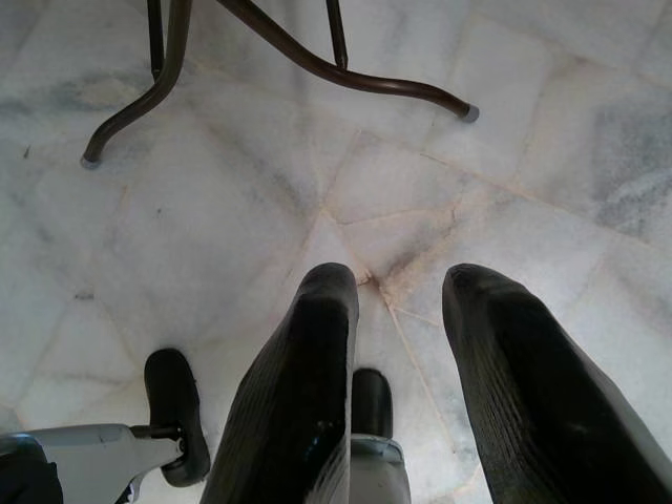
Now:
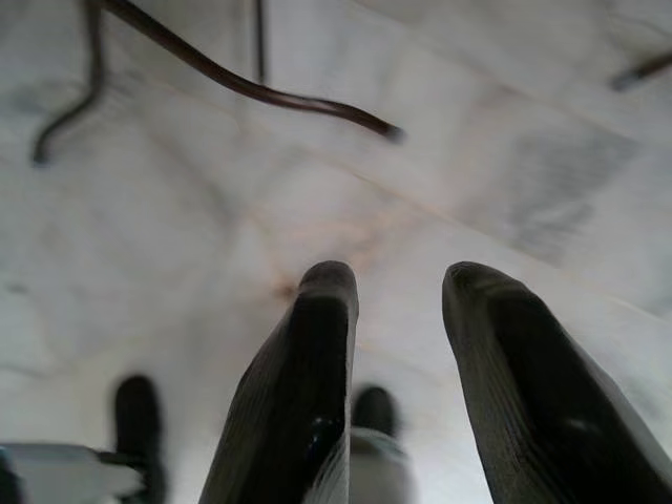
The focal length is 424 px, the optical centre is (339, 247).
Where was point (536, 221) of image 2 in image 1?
[622, 196]
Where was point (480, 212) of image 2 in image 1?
[563, 190]
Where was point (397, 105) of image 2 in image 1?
[464, 82]
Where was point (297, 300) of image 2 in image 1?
on the gripper
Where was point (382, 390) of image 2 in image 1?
hidden
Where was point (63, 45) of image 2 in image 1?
[103, 37]
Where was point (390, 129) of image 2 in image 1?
[463, 107]
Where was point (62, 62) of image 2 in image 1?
[104, 55]
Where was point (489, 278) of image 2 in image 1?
on the gripper
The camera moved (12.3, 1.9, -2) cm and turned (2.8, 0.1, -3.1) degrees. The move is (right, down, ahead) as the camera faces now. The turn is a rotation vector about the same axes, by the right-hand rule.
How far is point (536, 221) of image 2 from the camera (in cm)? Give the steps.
Same point in image 1: (622, 196)
Lens distortion: small
Corrected for the turn = (622, 196) rotated by (-2.8, -0.1, 3.1) degrees = (622, 232)
Parallax in x = 622 - 536 = 86 px
Pixels from centre = 622 - 339 = 283 px
Depth = (focal length * move right - pixels from centre * move ahead) / parallax = (424 * 12.3 - 283 * (-2)) / 86 = (5215.2 - (-566)) / 86 = 5781.2 / 86 = 67.2 cm
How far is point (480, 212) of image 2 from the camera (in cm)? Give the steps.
Same point in image 1: (563, 190)
Lens distortion: small
Corrected for the turn = (563, 190) rotated by (-2.8, -0.1, 3.1) degrees = (563, 223)
Parallax in x = 563 - 480 = 83 px
Pixels from centre = 563 - 339 = 224 px
Depth = (focal length * move right - pixels from centre * move ahead) / parallax = (424 * 12.3 - 224 * (-2)) / 83 = (5215.2 - (-448)) / 83 = 5663.2 / 83 = 68.2 cm
